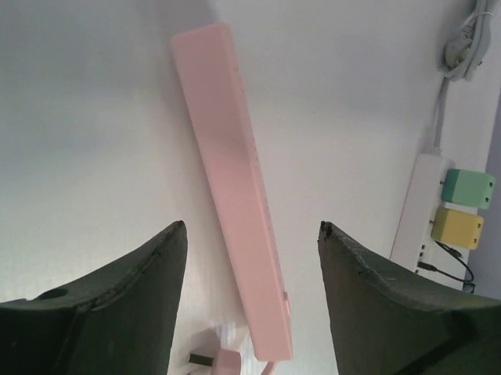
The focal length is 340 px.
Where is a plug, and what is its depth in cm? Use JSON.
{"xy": [467, 191], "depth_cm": 38.9}
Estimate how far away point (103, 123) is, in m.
0.175
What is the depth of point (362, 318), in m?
0.087
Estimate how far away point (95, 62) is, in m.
0.167
